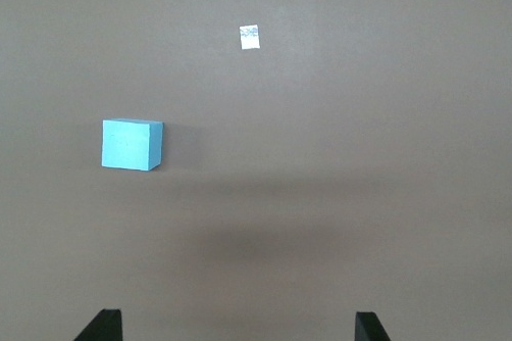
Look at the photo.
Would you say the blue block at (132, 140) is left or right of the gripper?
Should be left.
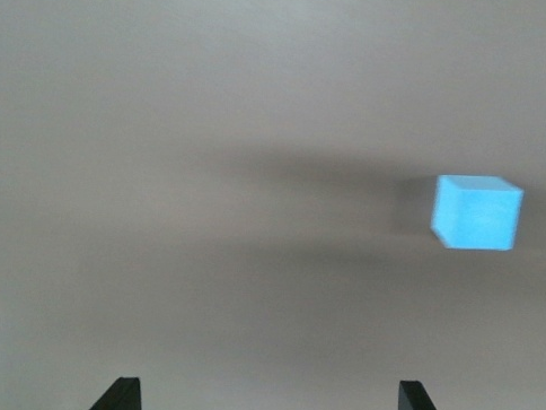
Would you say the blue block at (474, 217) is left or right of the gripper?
Should be right.
